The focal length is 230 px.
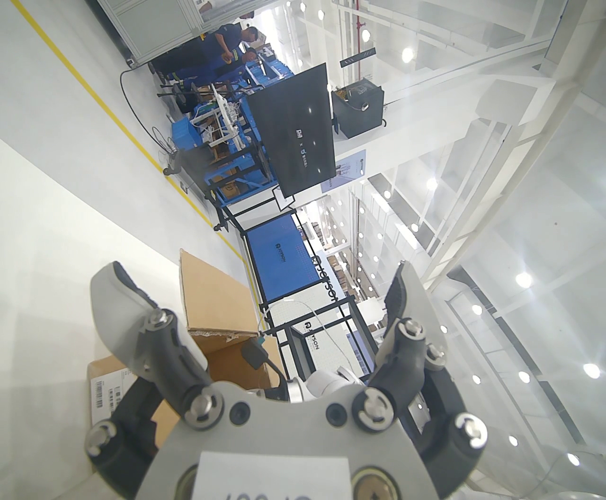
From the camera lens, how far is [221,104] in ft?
8.699

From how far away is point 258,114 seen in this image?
2224mm

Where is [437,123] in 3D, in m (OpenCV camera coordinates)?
(2.500, -2.215, 3.690)

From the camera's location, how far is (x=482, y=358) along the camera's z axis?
833.7 cm

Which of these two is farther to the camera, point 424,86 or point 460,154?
point 460,154

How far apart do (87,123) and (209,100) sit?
9.154 ft

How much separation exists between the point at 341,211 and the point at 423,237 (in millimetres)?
3107

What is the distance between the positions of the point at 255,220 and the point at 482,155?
6.103 metres

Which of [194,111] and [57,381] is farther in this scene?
[194,111]

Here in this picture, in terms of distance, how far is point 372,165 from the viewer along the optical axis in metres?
3.949

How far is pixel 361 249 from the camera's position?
8531mm

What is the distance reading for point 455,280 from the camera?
8832 millimetres

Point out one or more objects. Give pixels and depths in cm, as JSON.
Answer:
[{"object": "white barcode label", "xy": [107, 390], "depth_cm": 28.3}, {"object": "box", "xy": [214, 293], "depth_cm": 40.5}]

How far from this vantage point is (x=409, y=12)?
18.744 feet

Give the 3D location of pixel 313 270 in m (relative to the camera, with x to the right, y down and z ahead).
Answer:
(0.374, 0.257, 3.544)

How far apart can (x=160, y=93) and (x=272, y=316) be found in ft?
11.581

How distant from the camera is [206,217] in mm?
2879

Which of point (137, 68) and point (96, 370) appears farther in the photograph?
point (137, 68)
